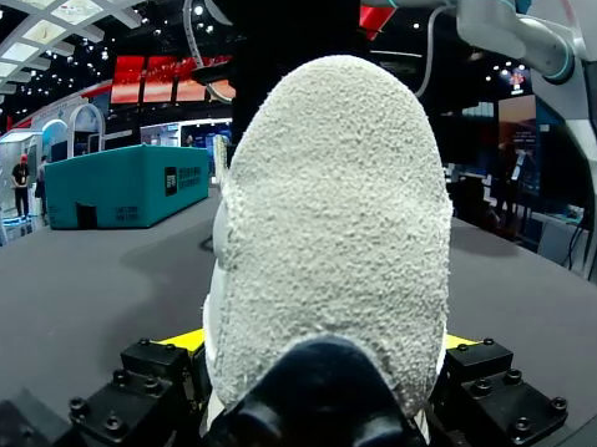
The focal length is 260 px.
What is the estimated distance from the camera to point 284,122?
0.214 feet

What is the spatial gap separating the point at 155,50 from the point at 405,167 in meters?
6.234

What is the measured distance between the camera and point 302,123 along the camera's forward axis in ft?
0.212

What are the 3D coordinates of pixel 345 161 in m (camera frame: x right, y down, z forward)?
(0.011, -0.015, 0.062)

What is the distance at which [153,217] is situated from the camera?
0.421 meters

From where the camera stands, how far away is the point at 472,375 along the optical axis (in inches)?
2.10

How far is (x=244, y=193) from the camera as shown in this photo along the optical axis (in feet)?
0.213

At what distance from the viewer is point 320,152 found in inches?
2.49

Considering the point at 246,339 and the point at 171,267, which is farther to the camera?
the point at 171,267

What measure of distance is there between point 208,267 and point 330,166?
0.753 feet

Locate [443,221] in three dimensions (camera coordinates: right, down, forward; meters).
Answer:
(0.037, -0.001, 0.060)

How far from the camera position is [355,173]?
0.061 meters

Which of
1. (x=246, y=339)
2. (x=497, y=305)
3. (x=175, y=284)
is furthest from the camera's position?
(x=175, y=284)

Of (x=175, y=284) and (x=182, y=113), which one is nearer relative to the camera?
(x=175, y=284)

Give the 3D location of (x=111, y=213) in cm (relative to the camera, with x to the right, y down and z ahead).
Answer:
(-33.9, -2.2, 38.9)

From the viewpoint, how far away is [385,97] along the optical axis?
0.064 meters

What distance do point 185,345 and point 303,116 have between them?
85mm

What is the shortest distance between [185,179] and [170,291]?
417 millimetres

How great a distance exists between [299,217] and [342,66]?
45mm

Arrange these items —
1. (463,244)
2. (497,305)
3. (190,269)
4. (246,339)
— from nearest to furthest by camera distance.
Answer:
1. (246,339)
2. (497,305)
3. (190,269)
4. (463,244)

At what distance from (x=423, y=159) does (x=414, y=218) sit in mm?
17

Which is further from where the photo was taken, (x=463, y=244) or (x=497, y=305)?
(x=463, y=244)

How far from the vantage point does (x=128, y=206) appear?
0.389 m
